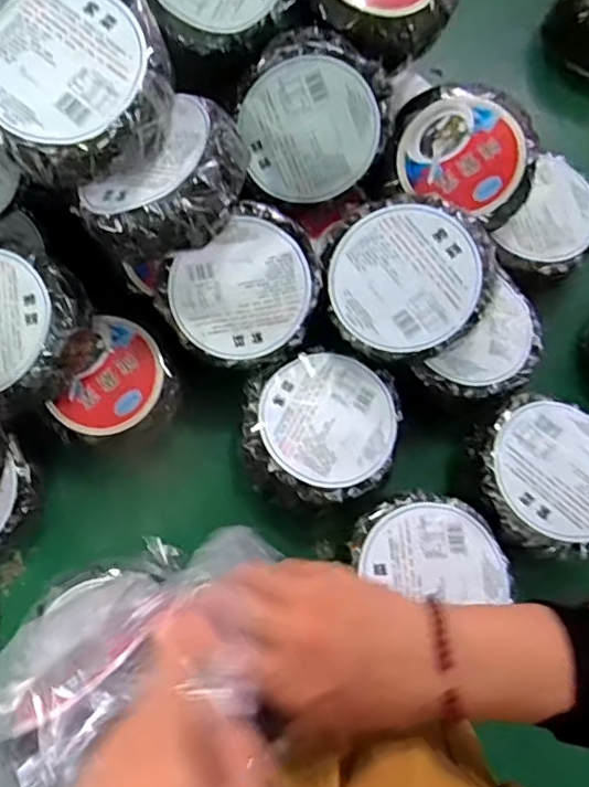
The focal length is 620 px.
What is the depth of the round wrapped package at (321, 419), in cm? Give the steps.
Opposite edges: (241, 428), (400, 428)
True span ≈ 18.7 cm
Apparent span = 400 − 241 = 159 px
Distance = focal length × true span ÷ apparent span = 620 × 18.7 ÷ 159 = 72.9 cm
